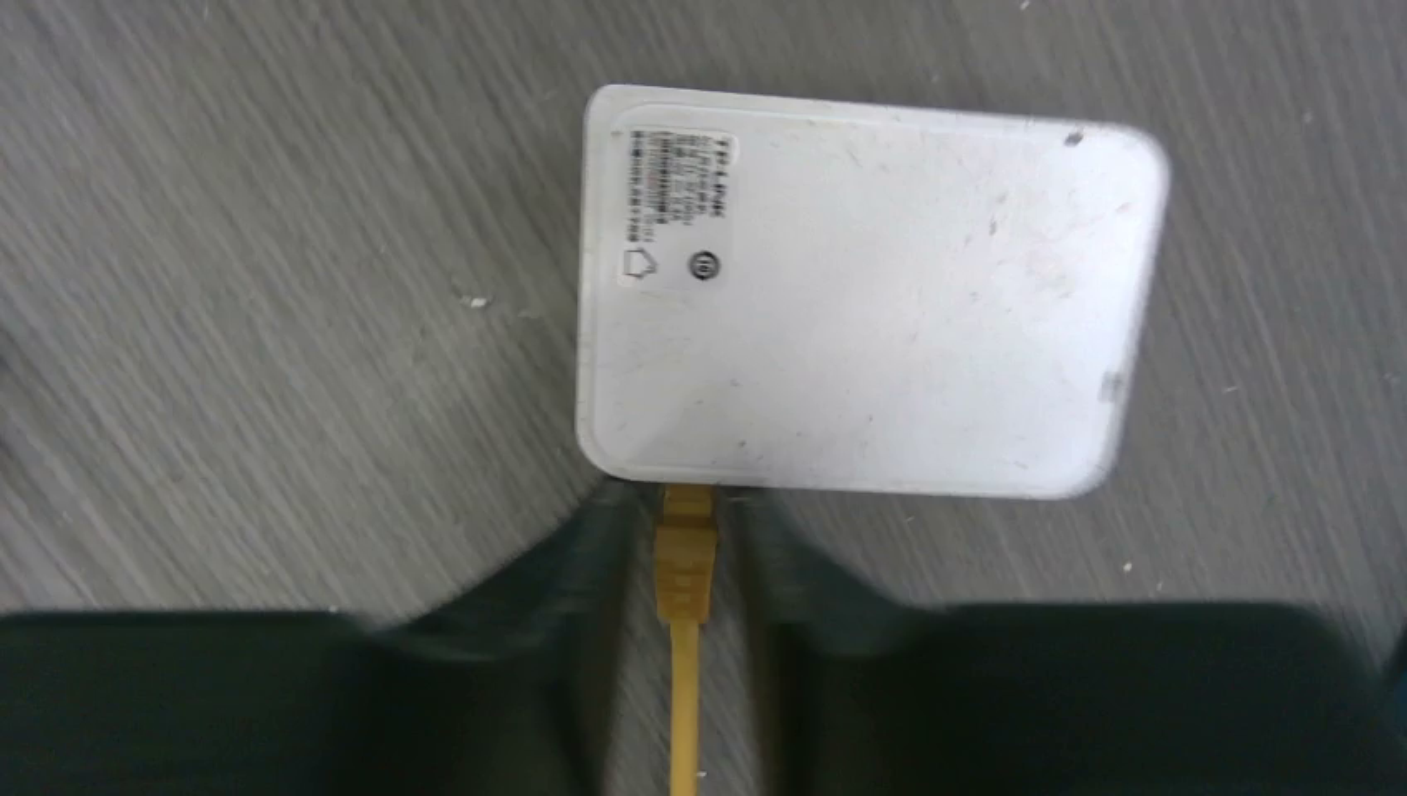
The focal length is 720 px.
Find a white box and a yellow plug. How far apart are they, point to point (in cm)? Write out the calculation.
White box: pixel (866, 266), depth ~ 12.8 cm
Yellow plug: pixel (686, 529), depth ~ 14.5 cm
Offset across the image ~ 5.9 cm
Depth offset = 14.5 - 12.8 = 1.7 cm
Distance = sqrt(offset across the image**2 + depth offset**2) = sqrt(5.9**2 + 1.7**2) = 6.1 cm
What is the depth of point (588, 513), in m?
0.124
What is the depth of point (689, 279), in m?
0.125
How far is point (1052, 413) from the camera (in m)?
0.139
